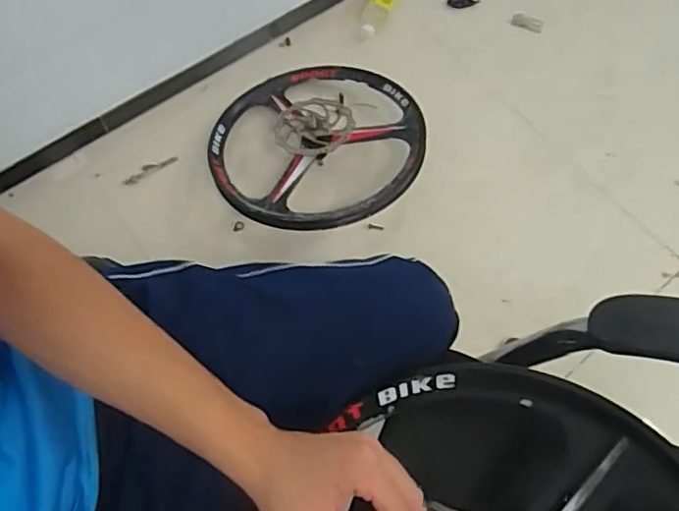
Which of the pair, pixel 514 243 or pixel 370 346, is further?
pixel 514 243

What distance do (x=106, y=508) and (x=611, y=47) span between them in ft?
4.530

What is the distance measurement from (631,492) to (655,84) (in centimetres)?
117.1

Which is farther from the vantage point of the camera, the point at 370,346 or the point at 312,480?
the point at 370,346

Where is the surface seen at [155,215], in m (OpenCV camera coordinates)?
(-0.351, -0.076, 1.131)

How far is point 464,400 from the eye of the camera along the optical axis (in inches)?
21.00

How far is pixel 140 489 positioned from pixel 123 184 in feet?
2.482

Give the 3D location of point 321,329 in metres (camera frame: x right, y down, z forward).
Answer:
(-0.016, 0.067, 0.537)

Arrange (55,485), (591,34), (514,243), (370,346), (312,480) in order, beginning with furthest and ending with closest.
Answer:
(591,34) → (514,243) → (370,346) → (55,485) → (312,480)

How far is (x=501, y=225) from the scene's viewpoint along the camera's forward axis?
113.7cm

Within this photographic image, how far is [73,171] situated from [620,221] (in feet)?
3.423

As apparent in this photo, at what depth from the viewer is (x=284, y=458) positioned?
0.389 meters

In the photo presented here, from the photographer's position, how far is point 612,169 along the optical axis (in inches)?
49.55

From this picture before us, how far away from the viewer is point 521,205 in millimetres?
1161

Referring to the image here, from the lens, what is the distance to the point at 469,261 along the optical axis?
113.1cm

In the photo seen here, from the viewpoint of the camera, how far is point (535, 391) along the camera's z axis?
1.649ft

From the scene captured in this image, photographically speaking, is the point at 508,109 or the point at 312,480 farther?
the point at 508,109

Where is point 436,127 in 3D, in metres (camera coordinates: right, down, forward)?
(0.205, -0.272, 1.259)

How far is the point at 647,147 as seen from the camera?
1261 millimetres

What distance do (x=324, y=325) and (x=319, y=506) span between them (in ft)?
0.601

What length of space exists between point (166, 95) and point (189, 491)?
888 mm

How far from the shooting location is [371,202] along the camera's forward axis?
1040 mm

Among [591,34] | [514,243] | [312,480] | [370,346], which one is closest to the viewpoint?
[312,480]
